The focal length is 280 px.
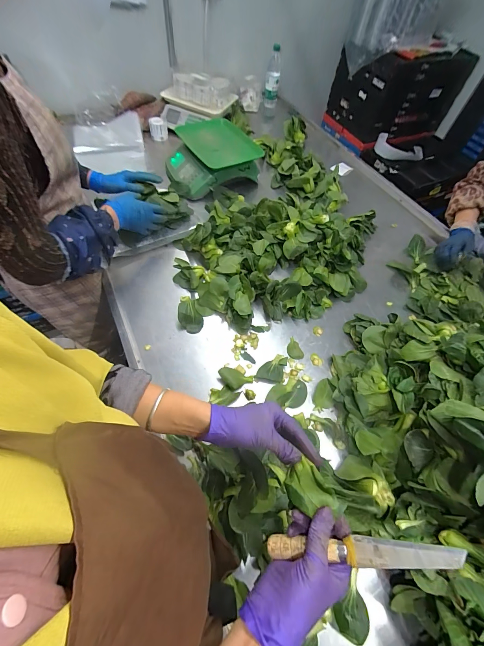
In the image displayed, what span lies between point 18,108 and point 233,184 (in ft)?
2.310

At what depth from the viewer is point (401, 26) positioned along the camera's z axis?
4.603 feet

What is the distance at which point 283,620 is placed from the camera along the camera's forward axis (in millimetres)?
268

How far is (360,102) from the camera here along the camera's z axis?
60.89 inches

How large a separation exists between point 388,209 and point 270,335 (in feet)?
2.435

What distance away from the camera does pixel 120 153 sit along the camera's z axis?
3.296ft

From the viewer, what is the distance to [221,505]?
1.657 ft

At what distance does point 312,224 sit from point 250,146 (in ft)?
1.208

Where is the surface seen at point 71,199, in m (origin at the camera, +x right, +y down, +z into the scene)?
(-0.373, -0.271, 0.609)

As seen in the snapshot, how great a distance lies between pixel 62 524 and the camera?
0.155m

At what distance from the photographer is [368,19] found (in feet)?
4.574

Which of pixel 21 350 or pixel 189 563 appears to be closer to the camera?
pixel 21 350

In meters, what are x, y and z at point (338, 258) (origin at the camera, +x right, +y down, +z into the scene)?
(0.265, -0.177, 0.768)

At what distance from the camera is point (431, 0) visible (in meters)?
1.374

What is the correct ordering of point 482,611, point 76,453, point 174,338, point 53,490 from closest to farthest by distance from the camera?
point 53,490, point 76,453, point 482,611, point 174,338

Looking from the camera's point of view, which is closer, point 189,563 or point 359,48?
point 189,563

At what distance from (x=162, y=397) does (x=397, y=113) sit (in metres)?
1.912

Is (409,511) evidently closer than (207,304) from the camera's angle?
Yes

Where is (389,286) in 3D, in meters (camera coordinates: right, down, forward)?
(0.441, -0.110, 0.833)

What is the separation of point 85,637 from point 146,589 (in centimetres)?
5.5

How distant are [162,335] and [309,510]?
1.566ft

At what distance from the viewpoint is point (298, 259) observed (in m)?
0.814

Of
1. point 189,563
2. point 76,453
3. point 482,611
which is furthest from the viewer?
point 482,611
